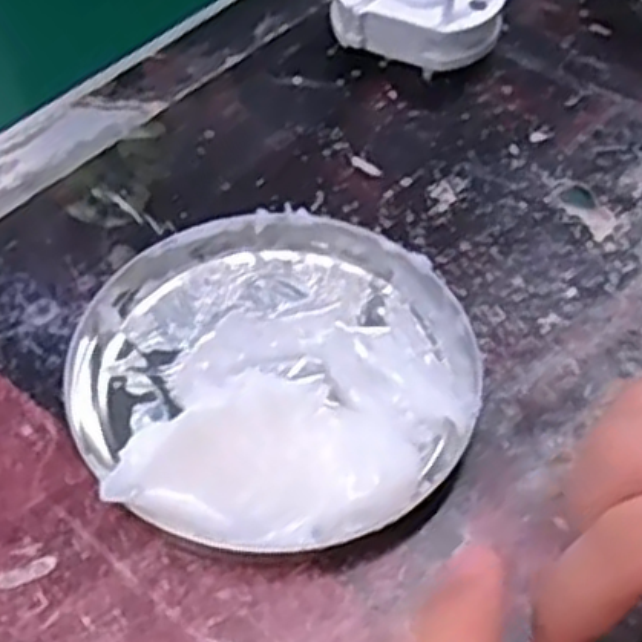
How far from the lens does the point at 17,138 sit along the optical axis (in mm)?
406

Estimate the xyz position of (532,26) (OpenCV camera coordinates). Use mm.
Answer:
(94, -131, 453)

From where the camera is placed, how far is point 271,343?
333mm

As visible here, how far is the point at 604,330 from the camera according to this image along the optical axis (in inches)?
13.55

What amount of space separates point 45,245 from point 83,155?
5.0cm

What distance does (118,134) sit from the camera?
40.3 cm

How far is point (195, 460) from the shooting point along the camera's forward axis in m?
0.282

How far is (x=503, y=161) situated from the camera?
1.304 ft

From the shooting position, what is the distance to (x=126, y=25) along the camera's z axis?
37.76 inches

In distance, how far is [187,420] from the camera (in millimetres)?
283

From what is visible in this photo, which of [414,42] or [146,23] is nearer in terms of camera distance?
[414,42]

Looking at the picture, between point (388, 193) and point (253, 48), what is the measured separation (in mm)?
103

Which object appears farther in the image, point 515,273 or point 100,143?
point 100,143

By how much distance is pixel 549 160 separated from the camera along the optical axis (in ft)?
1.304

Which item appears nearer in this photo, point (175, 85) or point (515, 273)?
point (515, 273)

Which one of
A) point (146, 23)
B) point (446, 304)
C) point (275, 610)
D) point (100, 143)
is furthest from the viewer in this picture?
point (146, 23)

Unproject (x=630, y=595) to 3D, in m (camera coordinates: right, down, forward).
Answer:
(0.064, 0.056, 0.200)

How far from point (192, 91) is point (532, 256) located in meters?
0.157

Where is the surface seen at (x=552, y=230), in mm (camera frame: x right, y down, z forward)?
(86, -34, 373)

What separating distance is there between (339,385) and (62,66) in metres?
0.746

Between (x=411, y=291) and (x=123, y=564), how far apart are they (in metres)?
0.136

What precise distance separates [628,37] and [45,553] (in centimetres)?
33.4

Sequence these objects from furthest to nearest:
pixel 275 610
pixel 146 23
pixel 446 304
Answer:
pixel 146 23
pixel 446 304
pixel 275 610
